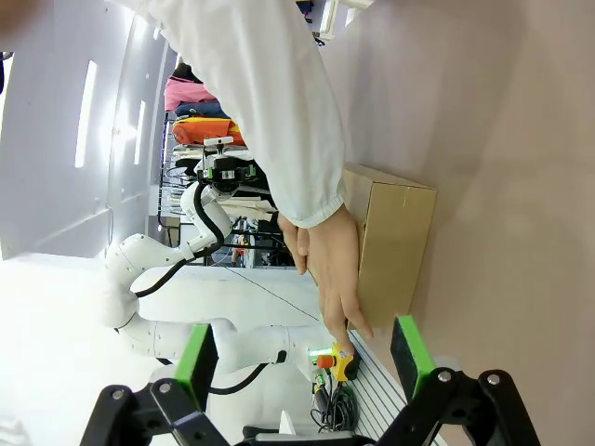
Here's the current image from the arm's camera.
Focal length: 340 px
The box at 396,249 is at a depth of 0.372 m.
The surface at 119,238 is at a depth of 4.357 m.
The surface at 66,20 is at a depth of 1.862 m.
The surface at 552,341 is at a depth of 0.193 m.
